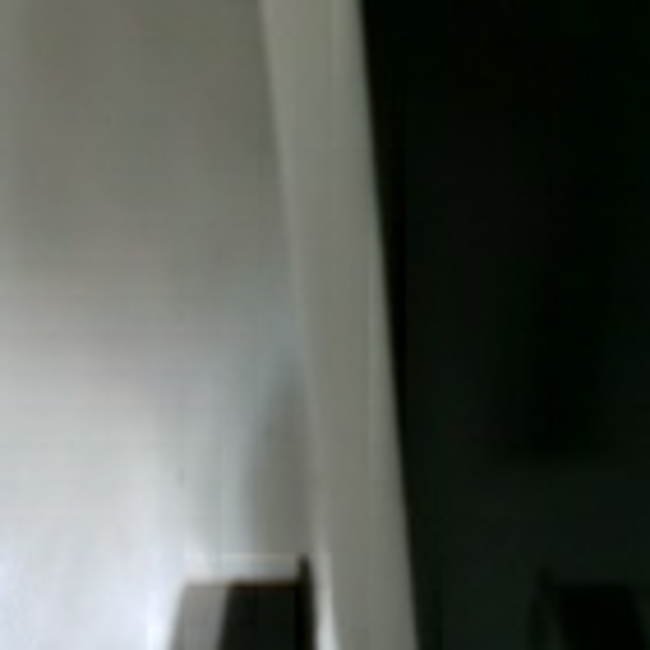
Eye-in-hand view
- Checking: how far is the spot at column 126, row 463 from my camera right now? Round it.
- About 0.09 m.
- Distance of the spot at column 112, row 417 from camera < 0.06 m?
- No.
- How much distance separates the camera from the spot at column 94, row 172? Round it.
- About 0.08 m.
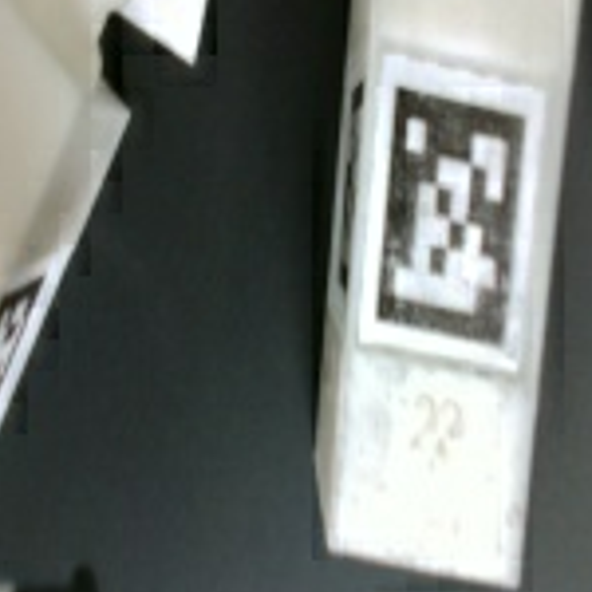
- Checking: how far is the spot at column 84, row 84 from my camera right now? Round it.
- About 0.09 m.
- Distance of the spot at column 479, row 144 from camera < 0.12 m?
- Yes.
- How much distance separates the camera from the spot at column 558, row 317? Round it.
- About 0.13 m.
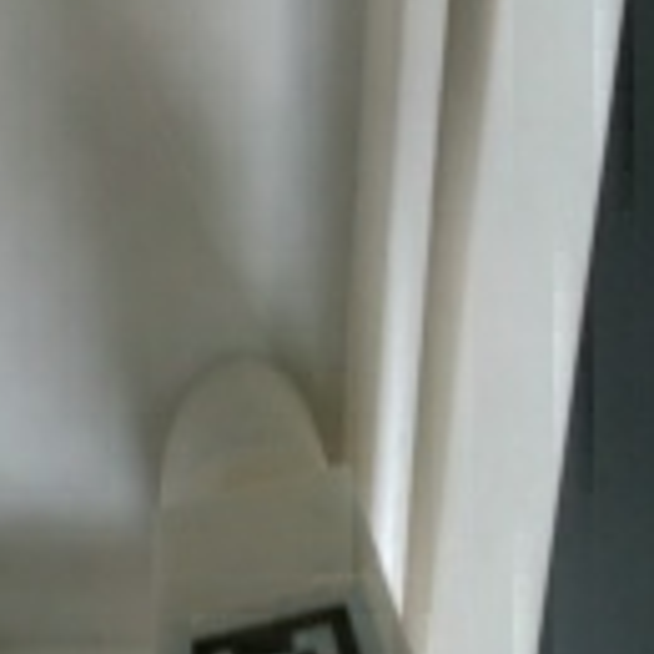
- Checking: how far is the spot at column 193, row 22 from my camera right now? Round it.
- About 0.14 m.
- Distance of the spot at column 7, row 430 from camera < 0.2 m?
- Yes.
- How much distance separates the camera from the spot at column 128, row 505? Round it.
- About 0.15 m.
